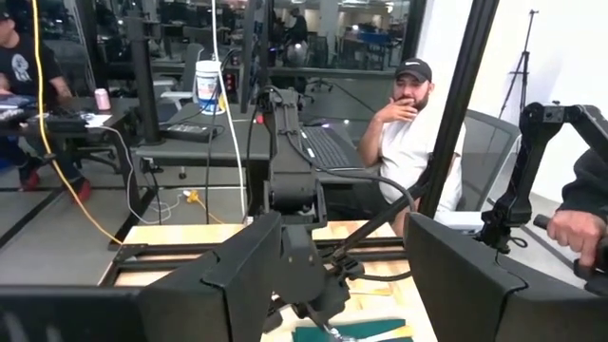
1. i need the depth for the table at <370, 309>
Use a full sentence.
In this image, the depth of the table at <370, 309> is roughly 64.3 cm.
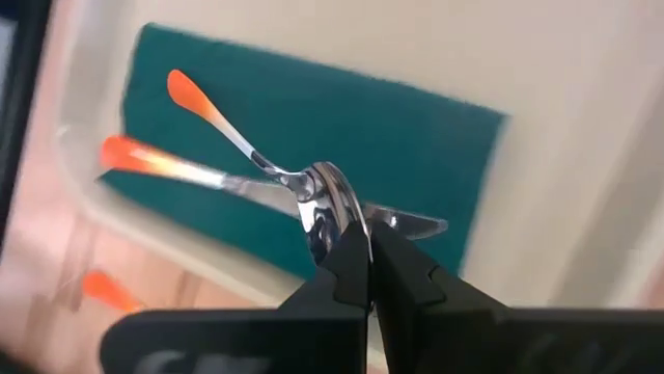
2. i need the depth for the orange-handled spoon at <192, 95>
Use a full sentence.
In this image, the depth of the orange-handled spoon at <192, 95> is roughly 21.2 cm.
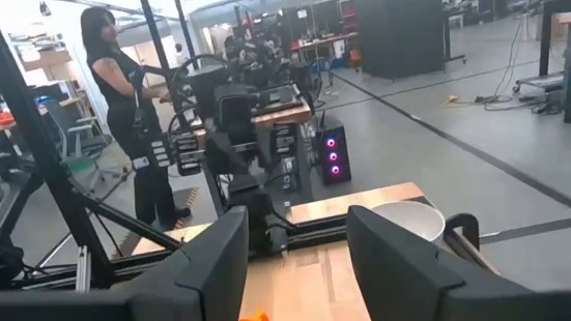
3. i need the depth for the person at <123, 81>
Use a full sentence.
In this image, the depth of the person at <123, 81> is roughly 207.1 cm.
